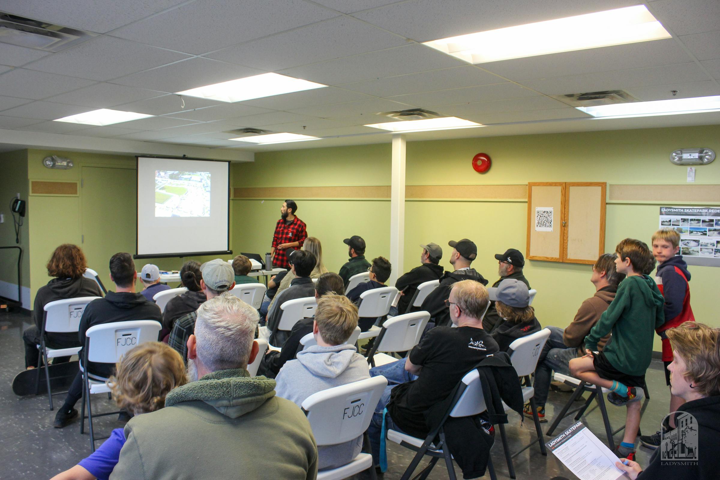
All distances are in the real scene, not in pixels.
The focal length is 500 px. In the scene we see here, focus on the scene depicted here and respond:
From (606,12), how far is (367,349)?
3685 millimetres

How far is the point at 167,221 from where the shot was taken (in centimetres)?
802

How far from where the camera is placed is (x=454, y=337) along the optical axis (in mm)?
2418

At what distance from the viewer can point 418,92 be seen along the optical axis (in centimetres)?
399

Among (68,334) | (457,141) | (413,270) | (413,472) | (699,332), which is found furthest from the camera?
(457,141)

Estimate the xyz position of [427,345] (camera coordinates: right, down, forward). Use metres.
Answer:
(0.33, 0.51, 2.43)

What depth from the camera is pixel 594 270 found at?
12.0 ft

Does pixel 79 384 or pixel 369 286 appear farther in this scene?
pixel 369 286

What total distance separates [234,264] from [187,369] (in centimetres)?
322

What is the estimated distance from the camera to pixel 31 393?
414 centimetres

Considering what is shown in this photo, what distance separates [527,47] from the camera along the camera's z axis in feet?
9.63

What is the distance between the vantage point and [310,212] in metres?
8.56

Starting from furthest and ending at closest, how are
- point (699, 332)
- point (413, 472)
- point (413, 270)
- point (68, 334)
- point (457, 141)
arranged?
point (457, 141) → point (413, 270) → point (68, 334) → point (413, 472) → point (699, 332)

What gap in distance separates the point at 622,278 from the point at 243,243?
740 cm

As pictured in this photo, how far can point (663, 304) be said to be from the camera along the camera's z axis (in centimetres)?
311

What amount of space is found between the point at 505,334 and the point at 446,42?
73.4 inches

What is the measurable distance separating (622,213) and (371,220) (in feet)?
11.5

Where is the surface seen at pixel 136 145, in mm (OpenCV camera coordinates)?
(-3423, -1451, 7617)

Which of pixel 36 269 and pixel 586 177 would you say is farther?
pixel 36 269

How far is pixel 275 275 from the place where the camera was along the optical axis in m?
5.61

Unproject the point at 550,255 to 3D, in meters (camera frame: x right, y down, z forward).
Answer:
(2.32, 0.19, 6.04)

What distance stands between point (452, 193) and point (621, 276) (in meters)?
3.45

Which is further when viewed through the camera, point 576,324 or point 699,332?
point 576,324
